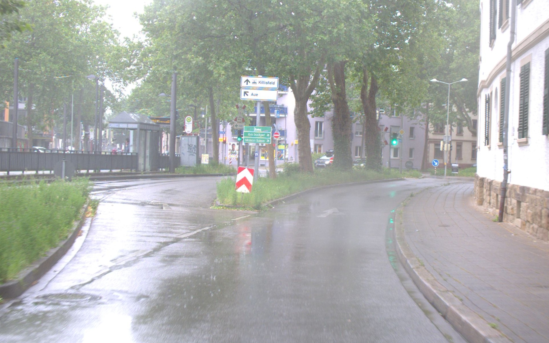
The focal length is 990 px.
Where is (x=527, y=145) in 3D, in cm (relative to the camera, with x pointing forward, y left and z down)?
(2130, -544, -55)

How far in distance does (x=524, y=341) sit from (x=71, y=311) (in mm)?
4339

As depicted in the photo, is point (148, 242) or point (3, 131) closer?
point (148, 242)

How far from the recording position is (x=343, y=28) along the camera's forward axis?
38.3 meters

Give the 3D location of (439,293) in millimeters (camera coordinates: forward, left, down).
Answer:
(10908, -1814, 1337)

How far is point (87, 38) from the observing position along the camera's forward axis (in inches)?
3140

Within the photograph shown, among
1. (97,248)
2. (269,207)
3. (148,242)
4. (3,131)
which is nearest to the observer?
(97,248)

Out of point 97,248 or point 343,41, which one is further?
point 343,41

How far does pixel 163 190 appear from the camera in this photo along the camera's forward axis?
117 feet

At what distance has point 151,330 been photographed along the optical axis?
8.54m

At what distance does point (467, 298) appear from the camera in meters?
10.5

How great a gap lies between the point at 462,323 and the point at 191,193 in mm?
26926

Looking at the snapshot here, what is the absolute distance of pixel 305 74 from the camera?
134ft

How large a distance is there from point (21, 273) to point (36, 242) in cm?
180

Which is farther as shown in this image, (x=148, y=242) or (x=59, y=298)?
(x=148, y=242)

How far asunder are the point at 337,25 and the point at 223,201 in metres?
10.3

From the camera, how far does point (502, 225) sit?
70.1 feet

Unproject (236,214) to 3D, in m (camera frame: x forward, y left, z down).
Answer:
(30.24, 1.16, 1.31)

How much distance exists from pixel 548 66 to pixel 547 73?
0.92 ft

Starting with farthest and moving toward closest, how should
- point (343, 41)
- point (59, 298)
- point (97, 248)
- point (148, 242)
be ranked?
1. point (343, 41)
2. point (148, 242)
3. point (97, 248)
4. point (59, 298)

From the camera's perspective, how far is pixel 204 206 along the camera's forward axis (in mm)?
30336

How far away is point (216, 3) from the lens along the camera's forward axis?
3799 cm

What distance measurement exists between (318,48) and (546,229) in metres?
22.4
